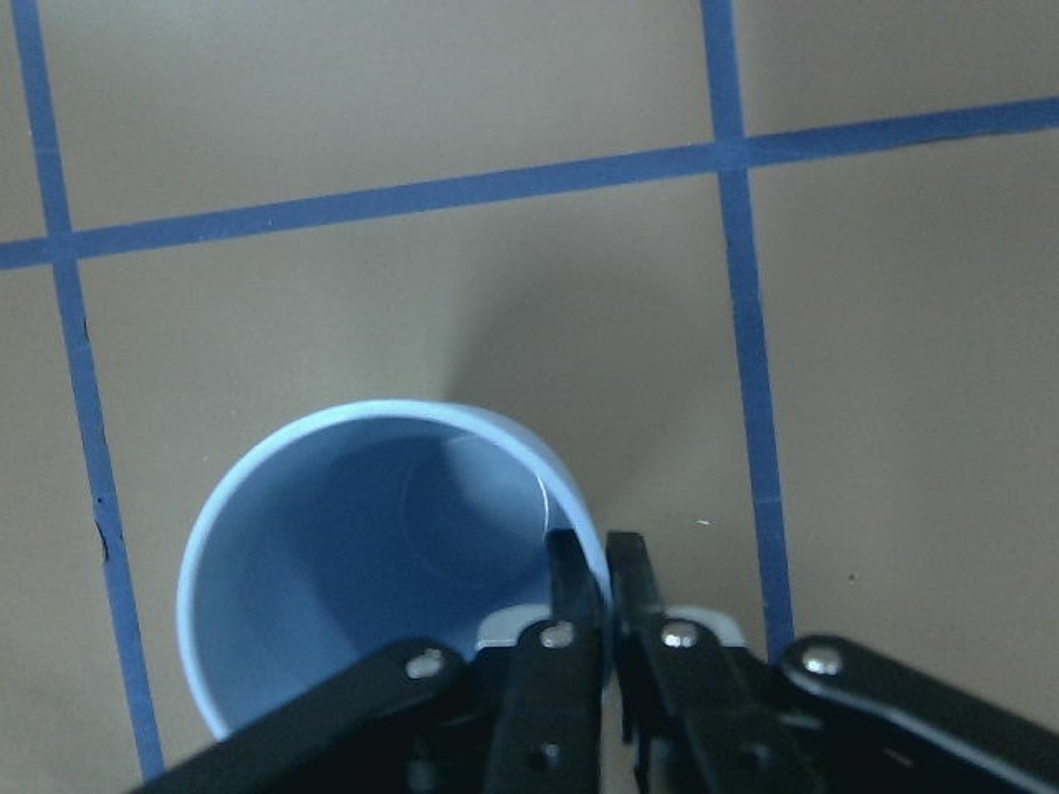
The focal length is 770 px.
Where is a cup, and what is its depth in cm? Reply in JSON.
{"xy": [381, 521], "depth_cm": 24.5}
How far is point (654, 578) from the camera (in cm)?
13.5
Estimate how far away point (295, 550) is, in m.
0.202
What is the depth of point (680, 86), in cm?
25.3
